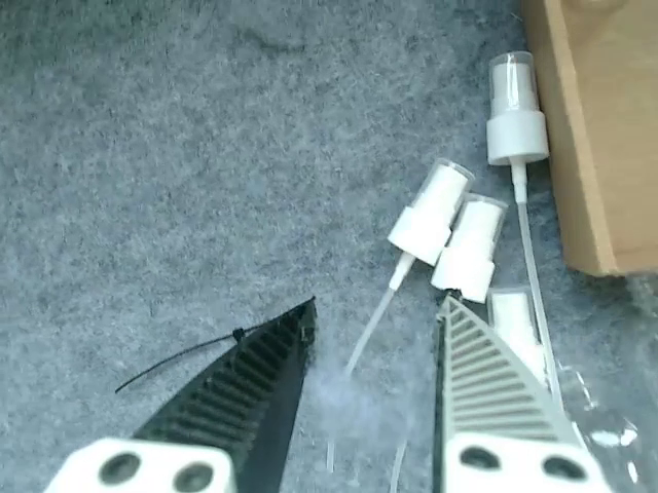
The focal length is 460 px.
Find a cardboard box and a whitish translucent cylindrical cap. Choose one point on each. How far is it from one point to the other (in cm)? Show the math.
Cardboard box: at (592, 46), depth ≈ 18.8 cm
Whitish translucent cylindrical cap: at (512, 84), depth ≈ 18.2 cm
Gap across the image ≈ 3.9 cm
Depth gap = 18.8 − 18.2 = 0.6 cm
Total distance = √(gap across the image² + depth gap²) = √(3.9² + 0.6²) = 3.9 cm
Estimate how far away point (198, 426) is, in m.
0.088
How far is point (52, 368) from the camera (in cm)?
25.8
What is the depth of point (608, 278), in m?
0.194
